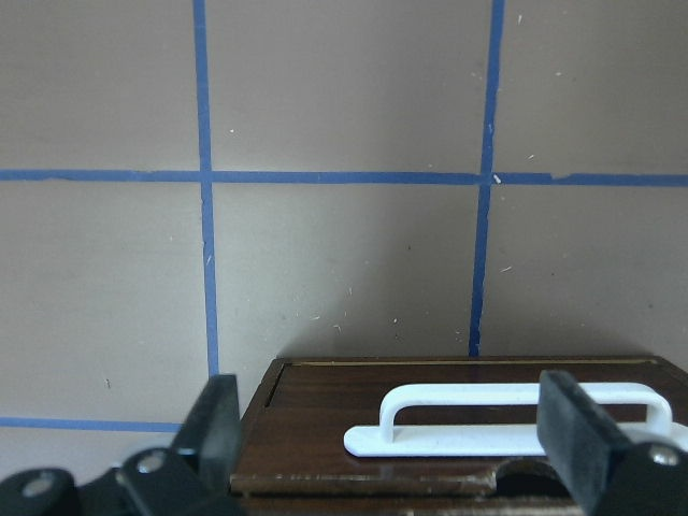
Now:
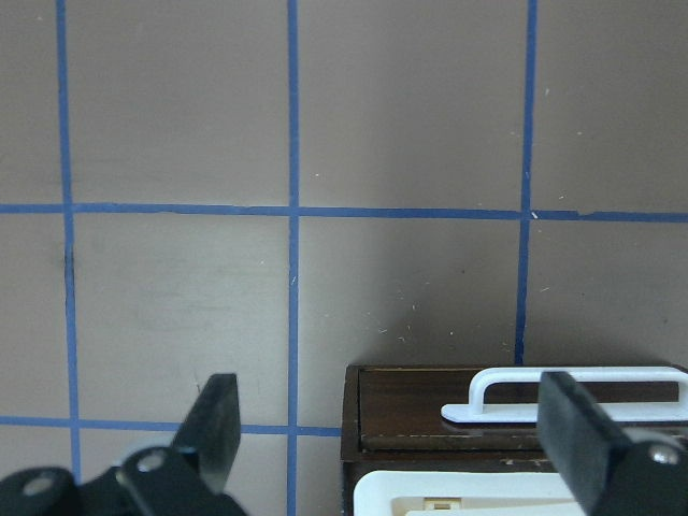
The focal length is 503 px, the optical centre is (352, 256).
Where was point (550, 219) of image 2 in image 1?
[517, 184]
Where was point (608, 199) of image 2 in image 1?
[590, 158]
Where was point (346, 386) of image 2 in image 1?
[259, 389]
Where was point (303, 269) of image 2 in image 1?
[219, 246]
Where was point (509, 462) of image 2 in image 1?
[410, 514]
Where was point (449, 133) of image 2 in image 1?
[391, 77]
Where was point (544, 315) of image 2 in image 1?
[507, 300]
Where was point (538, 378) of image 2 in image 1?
[462, 399]
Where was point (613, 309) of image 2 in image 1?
[591, 292]
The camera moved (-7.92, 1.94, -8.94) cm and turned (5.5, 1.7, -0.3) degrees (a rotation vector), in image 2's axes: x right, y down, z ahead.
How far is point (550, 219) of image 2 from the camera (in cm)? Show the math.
In image 1: (517, 184)
Lens distortion: small
With the camera's turn undone = (517, 184) rotated by (-5.5, -1.7, 0.3) degrees = (499, 234)
Parallax in x = 499 − 550 = -51 px
Pixels from centre = 499 − 352 = 147 px
Depth = (focal length × move right − pixels from centre × move ahead) / parallax = (503 × (-7.92) − 147 × (-8.94)) / (-51) = (-3983.76 − (-1314.18)) / (-51) = -2669.58 / (-51) = 52.3 cm
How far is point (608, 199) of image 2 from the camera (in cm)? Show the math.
In image 1: (590, 158)
Lens distortion: small
With the camera's turn undone = (590, 158) rotated by (-5.5, -1.7, 0.3) degrees = (569, 209)
Parallax in x = 569 − 608 = -39 px
Pixels from centre = 569 − 352 = 217 px
Depth = (focal length × move right − pixels from centre × move ahead) / parallax = (503 × (-7.92) − 217 × (-8.94)) / (-39) = (-3983.76 − (-1939.98)) / (-39) = -2043.78 / (-39) = 52.4 cm
